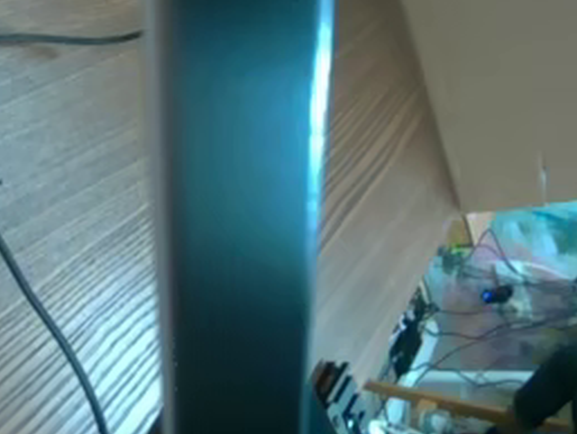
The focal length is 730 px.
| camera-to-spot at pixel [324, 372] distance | 63.8 cm |
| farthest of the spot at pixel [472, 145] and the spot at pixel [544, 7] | the spot at pixel [472, 145] |
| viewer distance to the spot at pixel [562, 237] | 237.0 cm |
